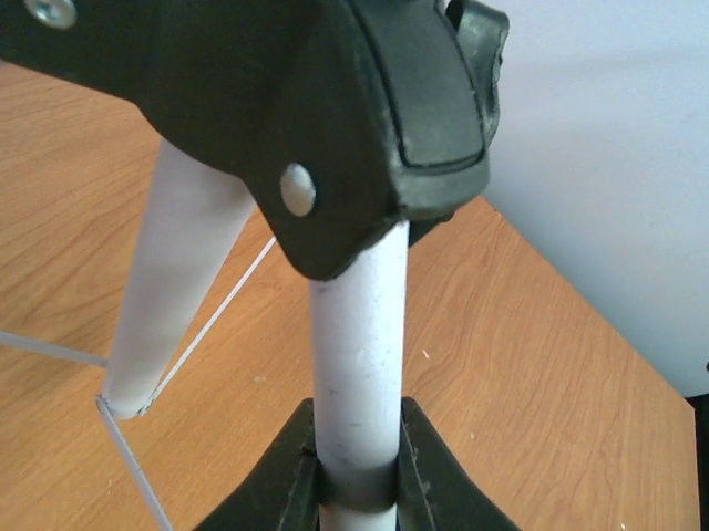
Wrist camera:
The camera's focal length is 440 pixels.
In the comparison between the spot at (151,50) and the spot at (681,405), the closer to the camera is the spot at (151,50).
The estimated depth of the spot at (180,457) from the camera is 22.4 cm.
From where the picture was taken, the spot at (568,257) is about 53.9 cm away.
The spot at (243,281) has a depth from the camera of 29.3 cm.
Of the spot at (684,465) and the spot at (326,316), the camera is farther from the spot at (684,465).
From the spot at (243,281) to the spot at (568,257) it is 42.5 cm.
